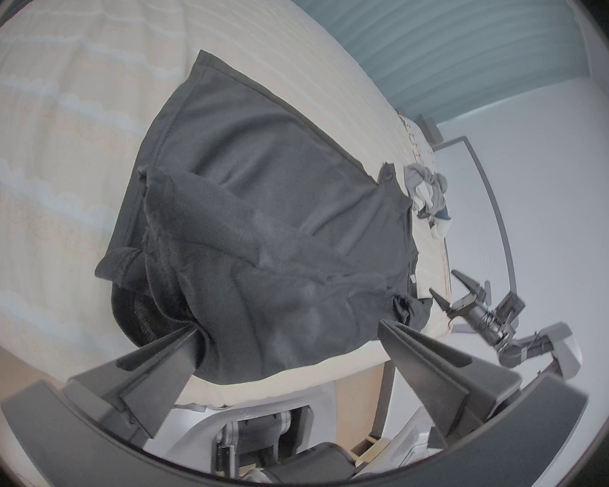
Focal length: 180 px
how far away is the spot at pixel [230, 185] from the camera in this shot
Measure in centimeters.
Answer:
about 14.3 cm
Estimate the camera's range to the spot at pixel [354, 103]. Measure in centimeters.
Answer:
about 44.9 cm
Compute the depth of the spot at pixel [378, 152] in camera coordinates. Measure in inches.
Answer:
about 18.6 in
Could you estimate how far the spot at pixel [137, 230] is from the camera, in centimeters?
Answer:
about 9.2 cm
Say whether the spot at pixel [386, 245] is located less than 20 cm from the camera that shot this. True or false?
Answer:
false
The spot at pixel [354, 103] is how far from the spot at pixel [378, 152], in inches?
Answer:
about 6.6 in
